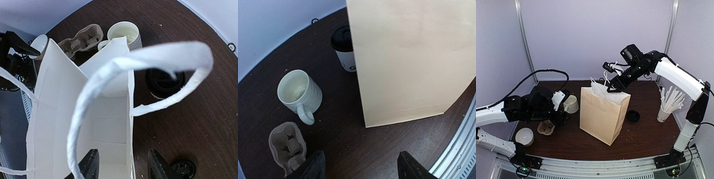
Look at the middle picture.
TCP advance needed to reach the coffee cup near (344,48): 221 mm
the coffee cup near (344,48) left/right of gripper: left
